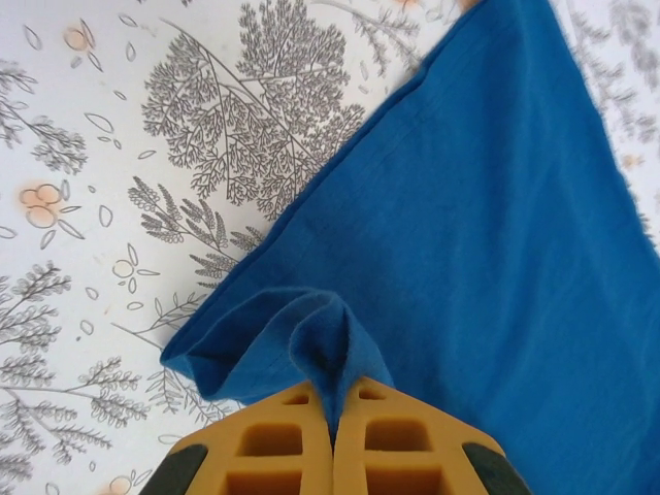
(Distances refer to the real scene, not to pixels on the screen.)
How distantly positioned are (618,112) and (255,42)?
287 millimetres

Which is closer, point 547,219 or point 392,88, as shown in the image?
point 392,88

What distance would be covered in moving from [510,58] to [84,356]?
280 mm

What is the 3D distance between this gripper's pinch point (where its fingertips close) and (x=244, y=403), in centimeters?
12.9

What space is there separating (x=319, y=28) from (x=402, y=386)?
208 millimetres

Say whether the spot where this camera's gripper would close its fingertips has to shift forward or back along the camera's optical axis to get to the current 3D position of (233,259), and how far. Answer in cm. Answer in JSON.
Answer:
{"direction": "forward", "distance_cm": 10.6}

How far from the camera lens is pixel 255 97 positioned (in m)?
0.19

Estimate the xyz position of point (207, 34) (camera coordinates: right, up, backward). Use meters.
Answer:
(-0.053, 0.095, -0.180)

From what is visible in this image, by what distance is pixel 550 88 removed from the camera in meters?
0.27

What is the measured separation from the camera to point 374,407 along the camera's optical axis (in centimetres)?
7.5

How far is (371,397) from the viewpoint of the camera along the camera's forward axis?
0.08 metres

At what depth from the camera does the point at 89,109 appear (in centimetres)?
16.5

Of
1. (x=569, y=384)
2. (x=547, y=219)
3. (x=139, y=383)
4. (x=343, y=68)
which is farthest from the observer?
(x=569, y=384)

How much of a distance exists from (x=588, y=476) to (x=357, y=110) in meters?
0.37

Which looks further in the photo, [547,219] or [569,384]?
[569,384]

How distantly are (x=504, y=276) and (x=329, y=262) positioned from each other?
13.1 cm

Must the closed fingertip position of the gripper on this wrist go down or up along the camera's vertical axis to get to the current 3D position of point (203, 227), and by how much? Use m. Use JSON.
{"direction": "up", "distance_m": 0.044}

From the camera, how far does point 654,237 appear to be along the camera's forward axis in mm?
356

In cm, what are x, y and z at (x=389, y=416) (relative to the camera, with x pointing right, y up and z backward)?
(1.1, -3.0, -7.2)

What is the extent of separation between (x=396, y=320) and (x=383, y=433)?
172 mm

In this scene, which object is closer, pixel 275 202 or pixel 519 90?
pixel 275 202

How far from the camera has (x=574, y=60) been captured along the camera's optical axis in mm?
269

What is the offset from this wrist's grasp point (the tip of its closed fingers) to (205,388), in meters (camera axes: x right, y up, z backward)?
(-0.058, -0.030, -0.094)

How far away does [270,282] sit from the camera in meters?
0.21

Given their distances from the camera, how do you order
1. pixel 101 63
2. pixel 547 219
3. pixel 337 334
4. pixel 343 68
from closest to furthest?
pixel 337 334, pixel 101 63, pixel 343 68, pixel 547 219

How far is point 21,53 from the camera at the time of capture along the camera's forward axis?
15.3 centimetres

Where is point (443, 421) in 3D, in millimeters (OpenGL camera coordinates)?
(21, -30, -70)
